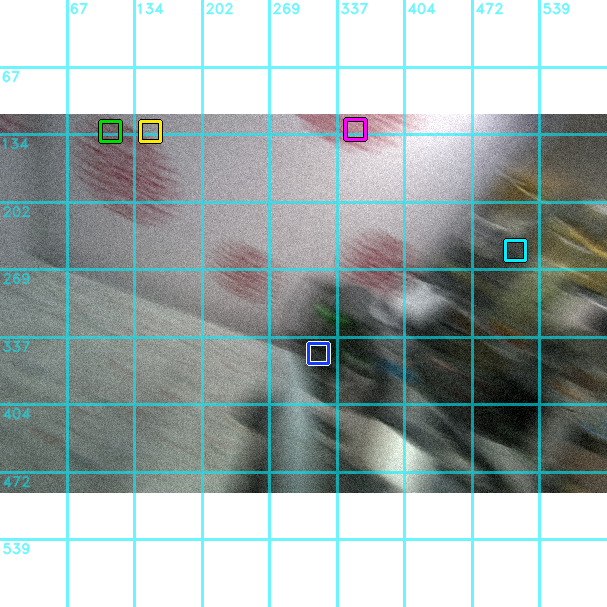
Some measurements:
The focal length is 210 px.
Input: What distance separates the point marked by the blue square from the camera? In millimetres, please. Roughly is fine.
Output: 231 mm
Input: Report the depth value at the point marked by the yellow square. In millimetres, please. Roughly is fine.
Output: 502 mm
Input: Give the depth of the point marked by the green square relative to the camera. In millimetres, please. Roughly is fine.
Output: 499 mm
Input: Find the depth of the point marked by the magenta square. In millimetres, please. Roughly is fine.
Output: 514 mm
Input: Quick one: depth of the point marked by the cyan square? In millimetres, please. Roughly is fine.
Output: 506 mm
